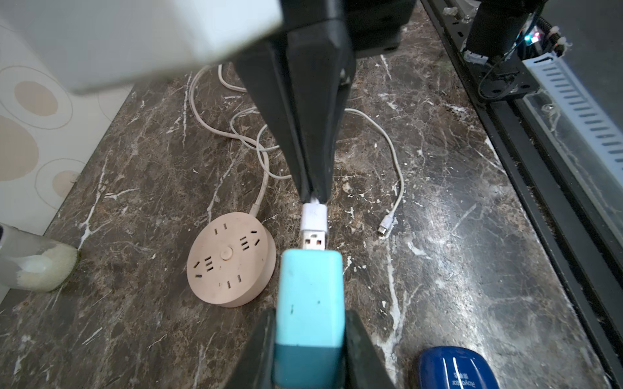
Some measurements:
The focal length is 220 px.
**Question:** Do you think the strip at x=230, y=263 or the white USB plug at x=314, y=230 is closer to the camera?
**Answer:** The white USB plug.

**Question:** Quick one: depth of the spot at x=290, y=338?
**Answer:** 7.9 cm.

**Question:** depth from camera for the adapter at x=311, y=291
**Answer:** 8.5 cm.

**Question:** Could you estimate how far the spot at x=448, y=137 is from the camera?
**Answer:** 31.0 cm.

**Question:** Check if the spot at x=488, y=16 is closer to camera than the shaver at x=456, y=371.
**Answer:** No.

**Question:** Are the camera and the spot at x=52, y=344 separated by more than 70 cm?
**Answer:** No.

